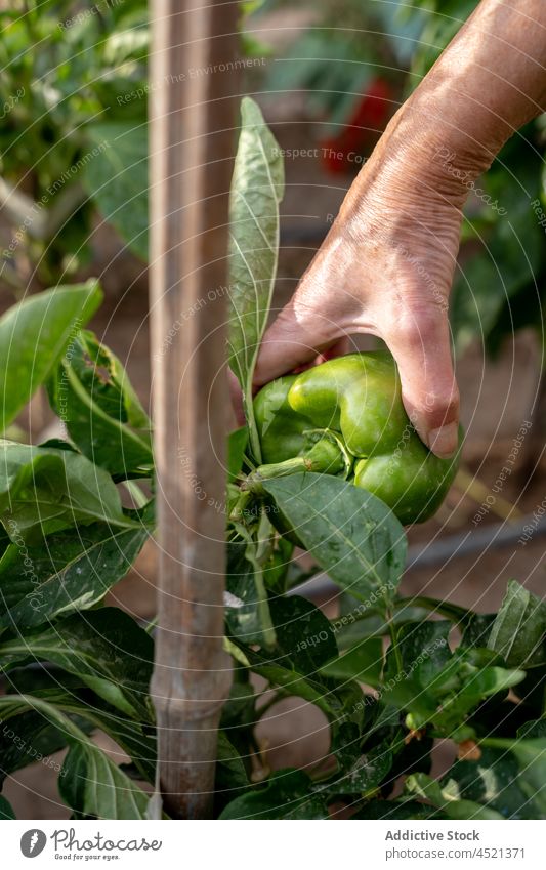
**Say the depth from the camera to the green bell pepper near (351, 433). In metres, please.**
About 0.557m.

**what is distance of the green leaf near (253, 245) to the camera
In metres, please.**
About 0.579m.

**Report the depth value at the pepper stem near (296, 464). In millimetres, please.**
About 560mm.

